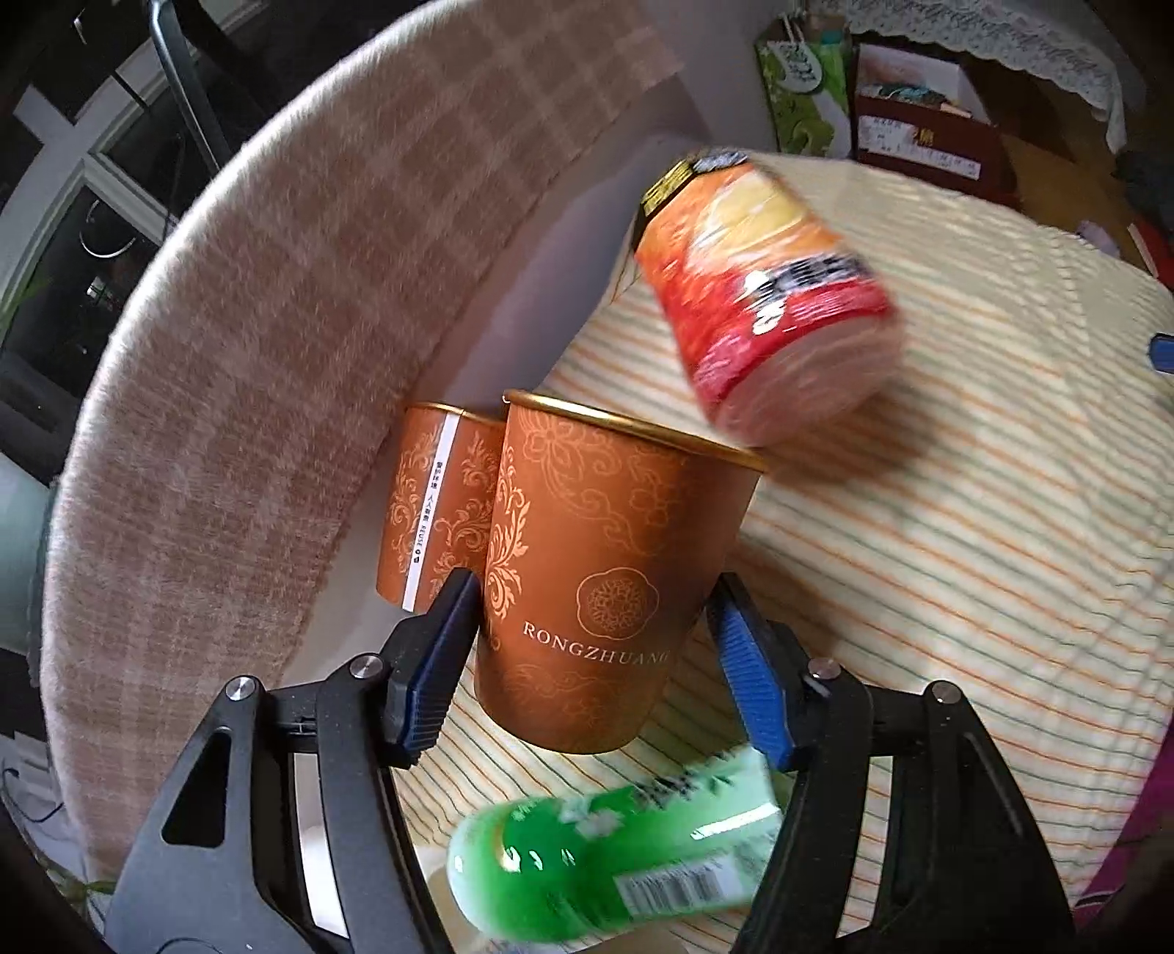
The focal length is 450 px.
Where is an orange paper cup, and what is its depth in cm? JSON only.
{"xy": [617, 518], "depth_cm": 8.3}
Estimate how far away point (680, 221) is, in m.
0.136
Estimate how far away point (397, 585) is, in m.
0.162
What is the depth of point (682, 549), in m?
0.087
